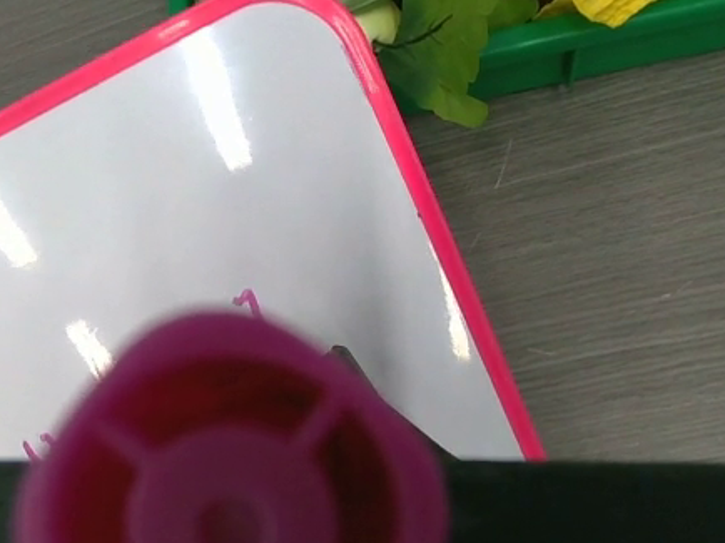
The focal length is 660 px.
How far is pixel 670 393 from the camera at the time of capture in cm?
29.1

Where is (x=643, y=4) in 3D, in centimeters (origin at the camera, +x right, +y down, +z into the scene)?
(10.9, -10.4, 26.3)

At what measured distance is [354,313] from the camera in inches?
7.27

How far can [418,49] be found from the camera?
10.73 inches

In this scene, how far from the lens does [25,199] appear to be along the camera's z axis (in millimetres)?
170

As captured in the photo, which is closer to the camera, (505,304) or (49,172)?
(49,172)

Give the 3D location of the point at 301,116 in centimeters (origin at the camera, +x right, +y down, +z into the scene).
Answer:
(-1.6, -4.0, 16.9)

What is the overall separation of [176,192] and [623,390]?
0.22 m

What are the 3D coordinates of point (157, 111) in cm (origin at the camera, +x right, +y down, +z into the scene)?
(-5.3, -4.1, 16.6)

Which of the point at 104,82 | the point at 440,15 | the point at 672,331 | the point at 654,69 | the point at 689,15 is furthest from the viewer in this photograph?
the point at 654,69

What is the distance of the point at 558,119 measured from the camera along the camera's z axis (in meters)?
0.33

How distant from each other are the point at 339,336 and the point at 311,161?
0.164ft

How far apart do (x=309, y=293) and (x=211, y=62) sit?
6.6cm

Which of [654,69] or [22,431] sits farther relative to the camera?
[654,69]

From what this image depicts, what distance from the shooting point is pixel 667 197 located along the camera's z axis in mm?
314

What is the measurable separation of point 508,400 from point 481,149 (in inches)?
6.72

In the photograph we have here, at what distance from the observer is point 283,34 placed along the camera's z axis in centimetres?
16.3

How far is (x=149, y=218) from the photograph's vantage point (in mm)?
173

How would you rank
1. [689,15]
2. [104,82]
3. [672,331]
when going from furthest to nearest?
1. [672,331]
2. [689,15]
3. [104,82]

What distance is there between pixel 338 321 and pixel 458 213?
15.9 cm

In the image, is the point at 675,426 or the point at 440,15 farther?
the point at 675,426

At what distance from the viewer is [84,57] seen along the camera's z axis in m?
0.40

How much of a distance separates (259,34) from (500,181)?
0.19m
